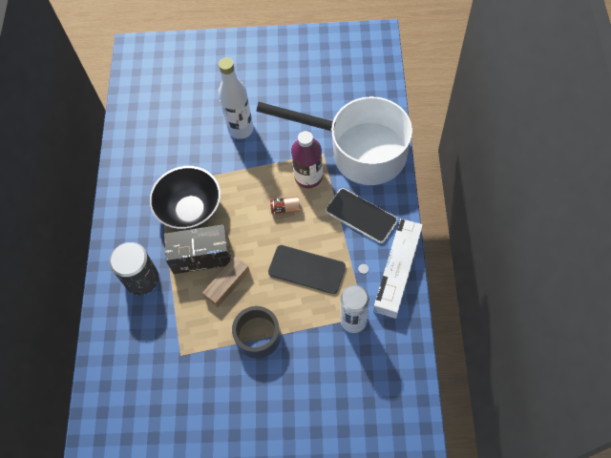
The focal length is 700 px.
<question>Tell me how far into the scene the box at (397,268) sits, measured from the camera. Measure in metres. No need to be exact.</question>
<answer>1.4m</answer>
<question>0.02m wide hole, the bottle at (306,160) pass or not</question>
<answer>No</answer>
